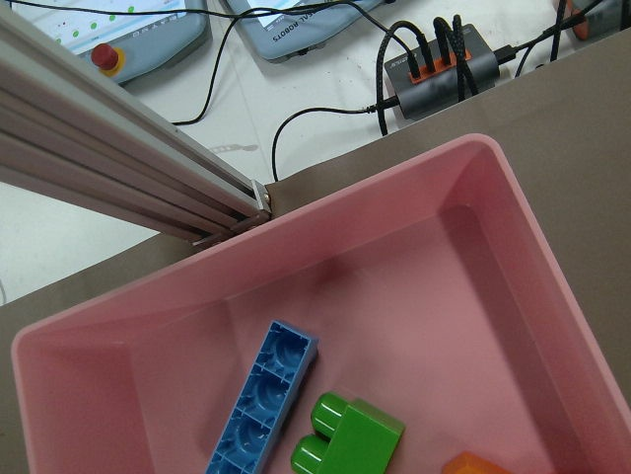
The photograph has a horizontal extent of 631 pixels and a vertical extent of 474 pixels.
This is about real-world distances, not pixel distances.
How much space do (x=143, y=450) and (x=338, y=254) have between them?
0.711 feet

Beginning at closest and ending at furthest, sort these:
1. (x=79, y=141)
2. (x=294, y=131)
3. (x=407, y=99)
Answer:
1. (x=79, y=141)
2. (x=407, y=99)
3. (x=294, y=131)

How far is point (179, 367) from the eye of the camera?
36.8 cm

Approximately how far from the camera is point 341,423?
0.293 m

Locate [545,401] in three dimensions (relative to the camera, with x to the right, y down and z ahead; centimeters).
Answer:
(14.6, 10.6, 29.1)

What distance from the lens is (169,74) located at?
1.852 ft

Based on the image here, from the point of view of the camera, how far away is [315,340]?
0.316 metres

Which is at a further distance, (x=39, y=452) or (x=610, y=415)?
(x=39, y=452)

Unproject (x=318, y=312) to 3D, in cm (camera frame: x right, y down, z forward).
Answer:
(0.2, 5.8, 34.4)

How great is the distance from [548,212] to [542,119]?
68mm

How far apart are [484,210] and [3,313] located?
0.438m

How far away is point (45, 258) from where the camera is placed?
1.858 ft

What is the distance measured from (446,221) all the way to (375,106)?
0.171 metres

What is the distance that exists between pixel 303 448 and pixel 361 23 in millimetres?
428

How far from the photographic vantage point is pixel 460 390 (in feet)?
1.004

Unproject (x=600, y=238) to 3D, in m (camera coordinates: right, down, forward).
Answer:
(0.187, 0.002, 0.300)

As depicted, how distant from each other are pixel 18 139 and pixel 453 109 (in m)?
0.281

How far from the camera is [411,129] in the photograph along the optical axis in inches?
13.79

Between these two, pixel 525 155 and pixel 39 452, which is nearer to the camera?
pixel 39 452

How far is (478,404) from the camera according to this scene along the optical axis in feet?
0.990

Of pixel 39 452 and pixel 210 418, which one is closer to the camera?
pixel 39 452

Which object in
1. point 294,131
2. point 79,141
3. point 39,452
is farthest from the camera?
point 294,131

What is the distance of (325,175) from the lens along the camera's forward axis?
0.361m
